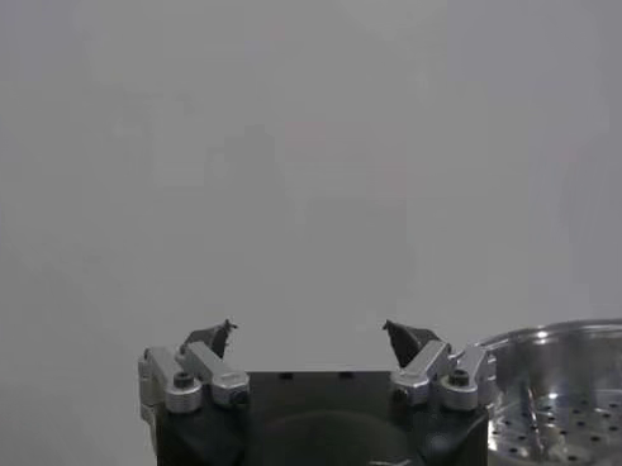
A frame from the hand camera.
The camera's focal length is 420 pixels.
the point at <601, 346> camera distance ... 441 mm
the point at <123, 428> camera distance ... 596 mm
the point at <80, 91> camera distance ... 572 mm
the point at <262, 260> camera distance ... 609 mm
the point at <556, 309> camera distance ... 655 mm
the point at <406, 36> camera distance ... 622 mm
